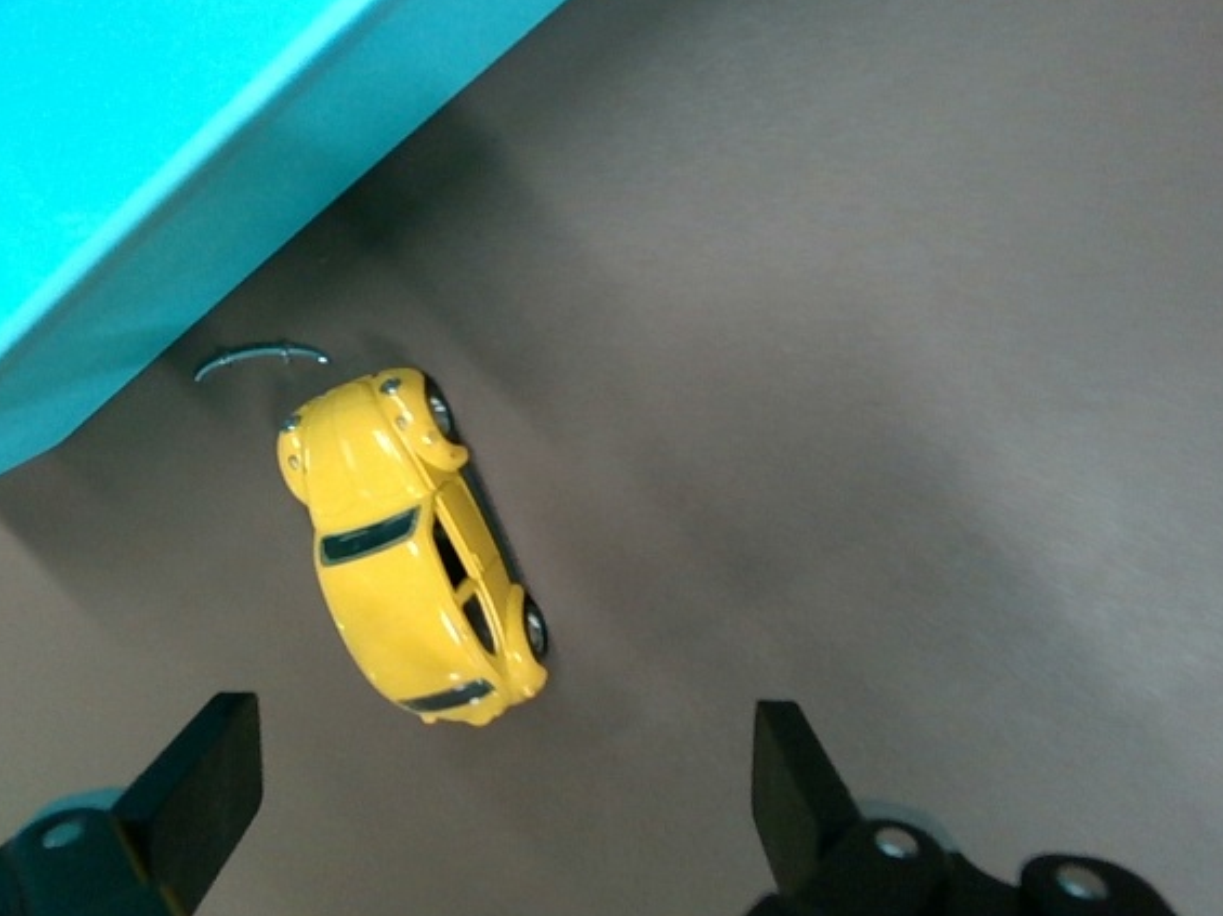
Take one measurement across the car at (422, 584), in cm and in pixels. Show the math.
True size ≈ 10.3 cm
Opposite edges: (335, 389), (484, 723)
Apparent size = sqrt((484 - 335)^2 + (723 - 389)^2) = 366 px
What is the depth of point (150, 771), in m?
0.122
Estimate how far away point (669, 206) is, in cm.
21.5
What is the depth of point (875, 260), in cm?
21.1
